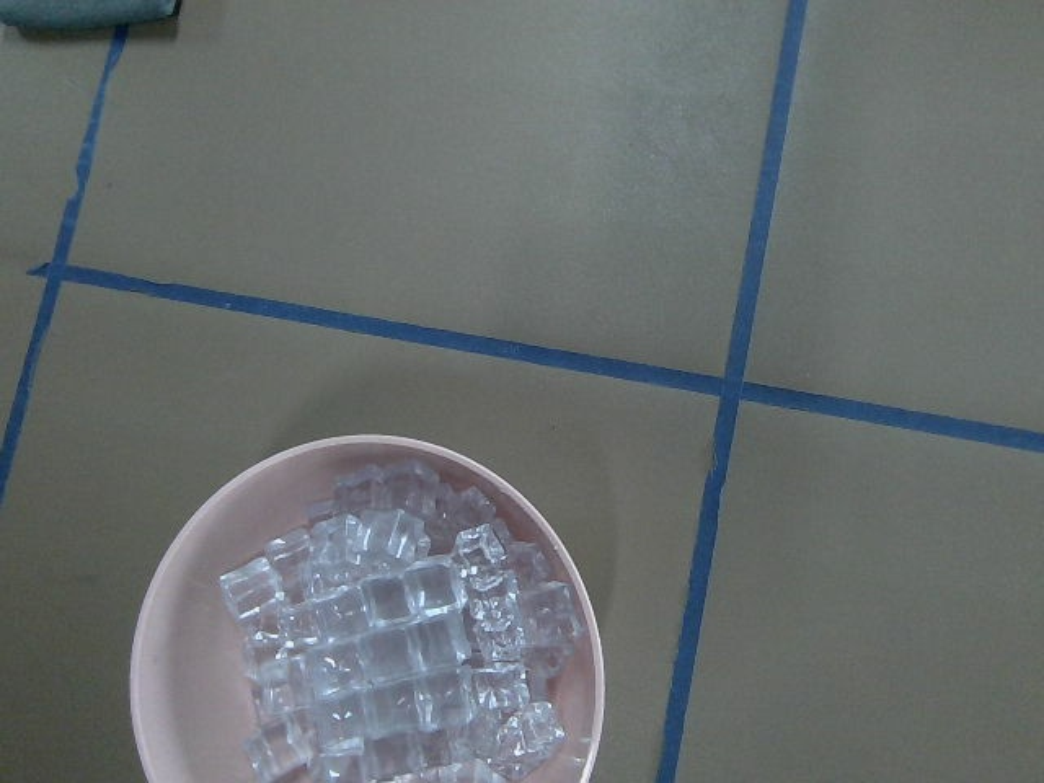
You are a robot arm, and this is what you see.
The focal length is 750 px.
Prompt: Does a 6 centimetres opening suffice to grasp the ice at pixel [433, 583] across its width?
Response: yep

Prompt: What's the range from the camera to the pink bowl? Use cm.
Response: around 34.9 centimetres

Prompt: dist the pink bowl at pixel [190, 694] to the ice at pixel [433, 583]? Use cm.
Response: around 12.5 centimetres

